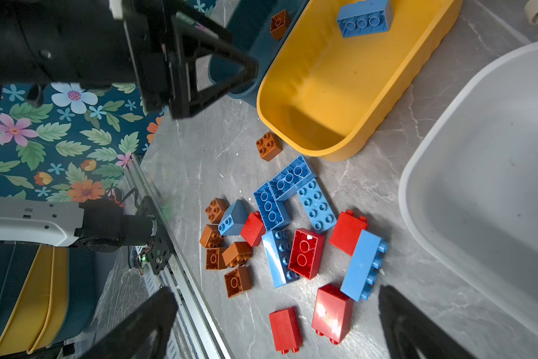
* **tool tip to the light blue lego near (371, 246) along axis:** 4 inches
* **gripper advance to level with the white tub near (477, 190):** 4 inches
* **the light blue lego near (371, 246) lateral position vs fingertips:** 4 inches right
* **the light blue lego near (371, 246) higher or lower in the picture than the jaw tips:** higher
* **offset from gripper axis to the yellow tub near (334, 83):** 3 inches right / 3 inches up
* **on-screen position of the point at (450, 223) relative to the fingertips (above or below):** above
